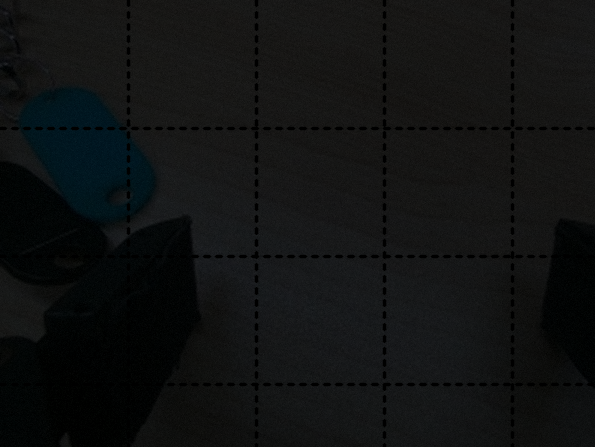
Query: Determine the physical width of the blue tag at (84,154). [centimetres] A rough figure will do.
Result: Approx. 2 cm.
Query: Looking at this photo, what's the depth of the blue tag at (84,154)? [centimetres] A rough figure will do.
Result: Approx. 12 cm.
